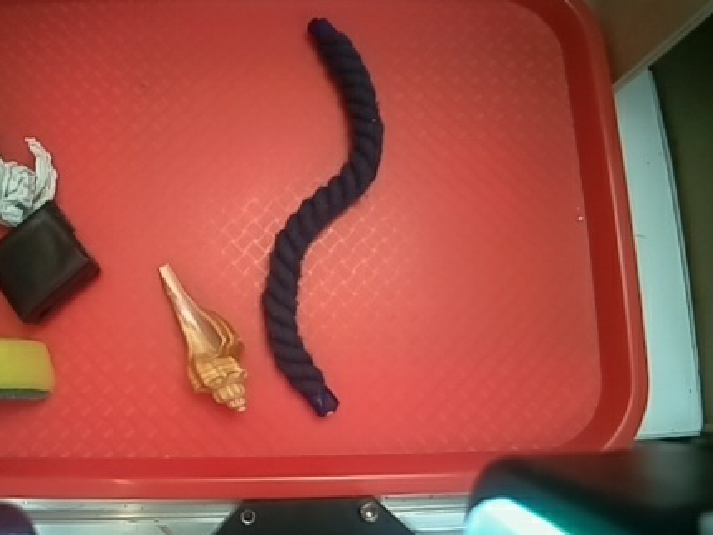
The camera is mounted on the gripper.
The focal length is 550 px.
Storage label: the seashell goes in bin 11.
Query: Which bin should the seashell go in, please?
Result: The seashell should go in bin 11.
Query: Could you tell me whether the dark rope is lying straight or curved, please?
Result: Curved, in an S shape
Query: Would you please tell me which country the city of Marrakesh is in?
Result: Morocco
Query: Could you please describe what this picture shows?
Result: A red tray holds a dark twisted rope, a brown spiral seashell, a black object, a yellow sponge-like item and a crumpled whitish piece of material, with parts of a gripper at the lower edge.
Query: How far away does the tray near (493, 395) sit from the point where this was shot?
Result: 29.7cm
